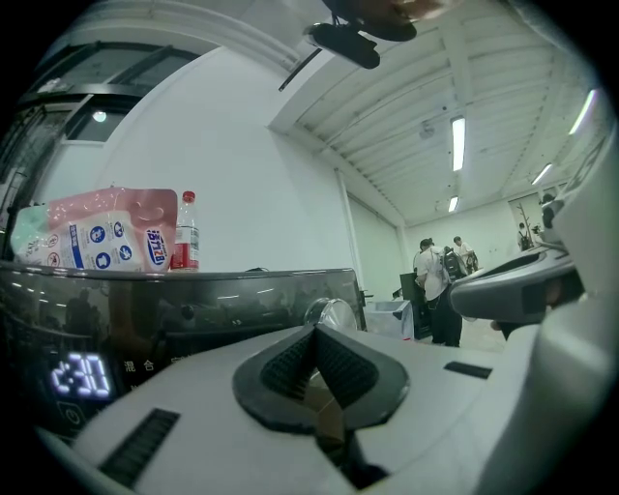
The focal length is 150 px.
Q: Verify: point (346, 278) has smaller depth from the camera than point (203, 180).
A: yes
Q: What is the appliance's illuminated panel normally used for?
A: It is normally used to display the time or the appliance's settings.
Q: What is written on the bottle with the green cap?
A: The bottle's cap is red, not green.
Q: Depth reading at the red-label bottle at (188, 232) (m)?
A: 0.252 m
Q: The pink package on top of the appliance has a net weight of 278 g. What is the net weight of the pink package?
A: 278 g.
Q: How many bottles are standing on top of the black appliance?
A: One bottle.
